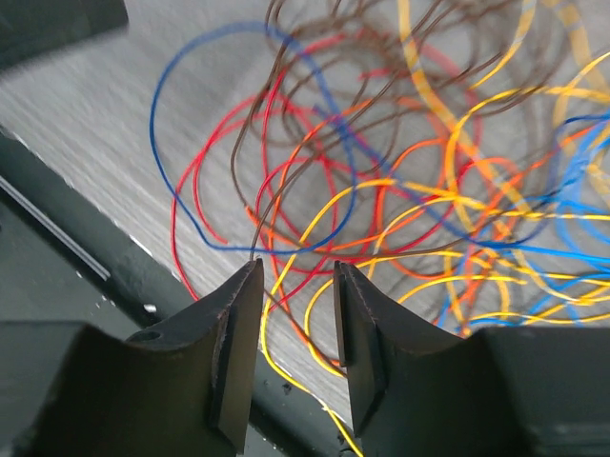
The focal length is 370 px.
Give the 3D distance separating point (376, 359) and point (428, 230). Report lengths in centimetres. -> 14.1 centimetres
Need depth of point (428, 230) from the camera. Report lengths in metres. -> 0.203 metres
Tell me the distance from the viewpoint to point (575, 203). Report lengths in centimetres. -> 19.0 centimetres
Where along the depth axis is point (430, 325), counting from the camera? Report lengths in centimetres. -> 8.6 centimetres
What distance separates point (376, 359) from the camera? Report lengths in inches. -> 2.9 inches
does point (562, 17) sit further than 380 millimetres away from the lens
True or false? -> False
